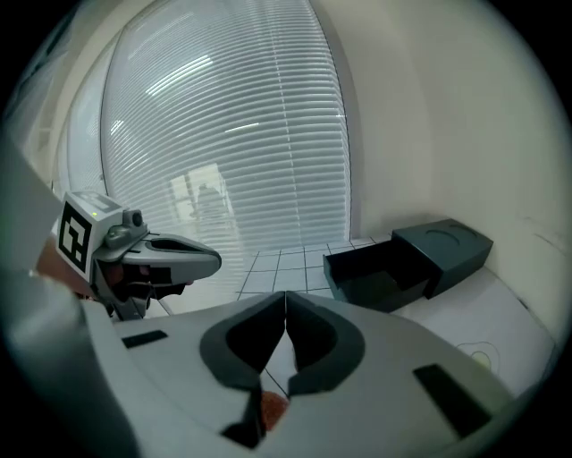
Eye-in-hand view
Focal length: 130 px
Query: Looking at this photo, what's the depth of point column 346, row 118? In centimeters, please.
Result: 26.3 cm
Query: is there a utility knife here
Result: no
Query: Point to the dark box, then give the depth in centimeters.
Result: column 407, row 258, 20.3 cm
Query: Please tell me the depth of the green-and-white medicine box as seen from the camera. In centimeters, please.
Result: no green-and-white medicine box in this image
